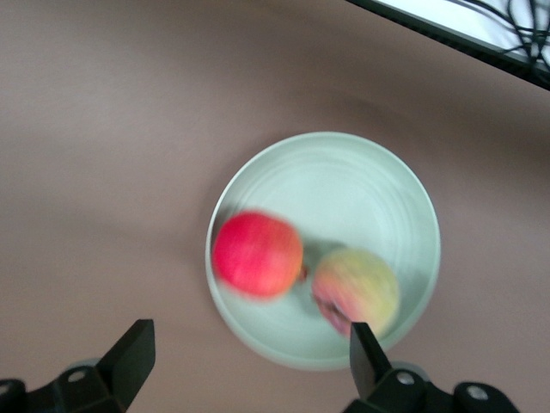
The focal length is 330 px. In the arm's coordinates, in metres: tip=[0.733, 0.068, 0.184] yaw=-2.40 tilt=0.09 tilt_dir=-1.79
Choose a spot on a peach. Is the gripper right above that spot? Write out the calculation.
Peach: at (354, 286)
Going straight down, the gripper lands at: (252, 274)
Gap right in the picture ~ 0.086 m
Gap up in the picture ~ -0.015 m
Picture right, in the arm's axes = (cos(yaw), sin(yaw)) = (cos(-2.40), sin(-2.40)) = (-0.737, -0.675)
Picture up, in the arm's axes = (-sin(yaw), cos(yaw)) = (0.675, -0.737)
Move = gap right * picture right + gap up * picture up = 0.086 * (-0.737, -0.675) + (-0.015) * (0.675, -0.737) = (-0.074, -0.047) m
Goal = tip + move = (0.733, 0.068) + (-0.074, -0.047) = (0.659, 0.021) m
Distance to move = sqrt((-0.074)**2 + (-0.047)**2) = 0.088 m
Lined up (within 0.02 m)? 0.088 >= 0.02, so no
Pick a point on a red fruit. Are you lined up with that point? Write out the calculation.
Red fruit: at (259, 249)
Going straight down, the gripper lands at: (252, 274)
Gap right in the picture ~ 0.005 m
Gap up in the picture ~ 0.021 m
Picture right, in the arm's axes = (cos(yaw), sin(yaw)) = (cos(-2.40), sin(-2.40)) = (-0.737, -0.675)
Picture up, in the arm's axes = (-sin(yaw), cos(yaw)) = (0.675, -0.737)
Move = gap right * picture right + gap up * picture up = 0.005 * (-0.737, -0.675) + 0.021 * (0.675, -0.737) = (0.010, -0.019) m
Goal = tip + move = (0.733, 0.068) + (0.010, -0.019) = (0.743, 0.049) m
Distance to move = sqrt(0.010**2 + (-0.019)**2) = 0.021 m
Lined up (within 0.02 m)? 0.021 >= 0.02, so no
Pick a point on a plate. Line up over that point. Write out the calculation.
Plate: at (335, 184)
Going straight down, the gripper lands at: (252, 274)
Gap right in the picture ~ 0.087 m
Gap up in the picture ~ 0.071 m
Picture right, in the arm's axes = (cos(yaw), sin(yaw)) = (cos(-2.40), sin(-2.40)) = (-0.737, -0.675)
Picture up, in the arm's axes = (-sin(yaw), cos(yaw)) = (0.675, -0.737)
Move = gap right * picture right + gap up * picture up = 0.087 * (-0.737, -0.675) + 0.071 * (0.675, -0.737) = (-0.016, -0.111) m
Goal = tip + move = (0.733, 0.068) + (-0.016, -0.111) = (0.717, -0.043) m
Distance to move = sqrt((-0.016)**2 + (-0.111)**2) = 0.112 m
Lined up already (within 0.02 m)? 0.112 >= 0.02, so no
